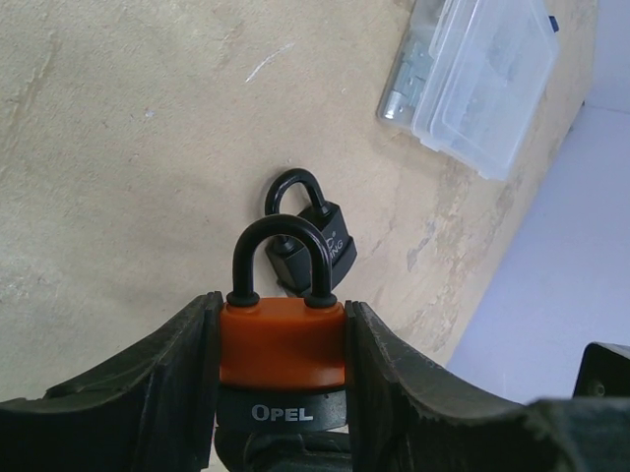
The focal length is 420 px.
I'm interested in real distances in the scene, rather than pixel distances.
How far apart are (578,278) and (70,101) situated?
0.78m

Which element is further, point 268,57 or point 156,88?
point 268,57

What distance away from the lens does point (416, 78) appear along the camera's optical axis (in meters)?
0.28

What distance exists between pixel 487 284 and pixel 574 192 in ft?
0.79

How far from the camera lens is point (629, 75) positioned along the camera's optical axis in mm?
689

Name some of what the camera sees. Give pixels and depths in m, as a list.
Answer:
- padlock (282, 343): 0.134 m

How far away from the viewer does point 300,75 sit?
232mm

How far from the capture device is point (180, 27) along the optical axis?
0.17m

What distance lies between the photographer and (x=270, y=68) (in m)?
0.21

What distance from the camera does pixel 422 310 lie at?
0.53 meters

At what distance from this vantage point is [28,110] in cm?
14.3

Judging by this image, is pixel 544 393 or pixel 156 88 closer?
pixel 156 88

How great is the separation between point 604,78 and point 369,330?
0.83m

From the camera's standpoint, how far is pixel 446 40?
0.858ft

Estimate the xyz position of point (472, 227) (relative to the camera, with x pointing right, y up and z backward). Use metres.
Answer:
(0.205, 0.011, -0.553)

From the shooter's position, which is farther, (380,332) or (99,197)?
(99,197)

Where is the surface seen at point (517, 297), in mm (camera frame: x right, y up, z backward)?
(356, -108, -746)

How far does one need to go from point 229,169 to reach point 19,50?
4.01 inches
